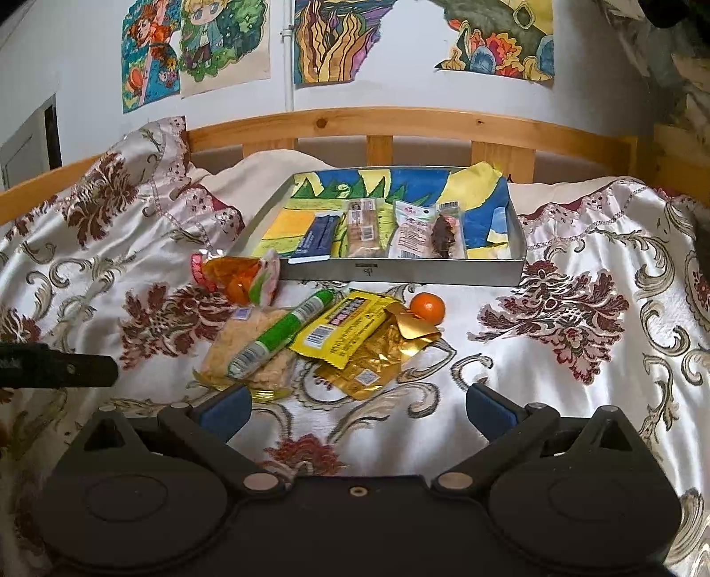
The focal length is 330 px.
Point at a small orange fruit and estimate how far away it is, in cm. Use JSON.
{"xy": [425, 305], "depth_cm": 29.0}
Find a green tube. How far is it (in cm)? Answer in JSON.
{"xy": [262, 349], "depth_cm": 23.8}
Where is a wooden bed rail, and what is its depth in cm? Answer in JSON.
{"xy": [504, 141], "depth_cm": 47.6}
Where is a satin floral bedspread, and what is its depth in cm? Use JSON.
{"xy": [605, 319], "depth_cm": 22.6}
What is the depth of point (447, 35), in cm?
44.8
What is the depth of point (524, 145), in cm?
46.9
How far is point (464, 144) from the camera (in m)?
0.506
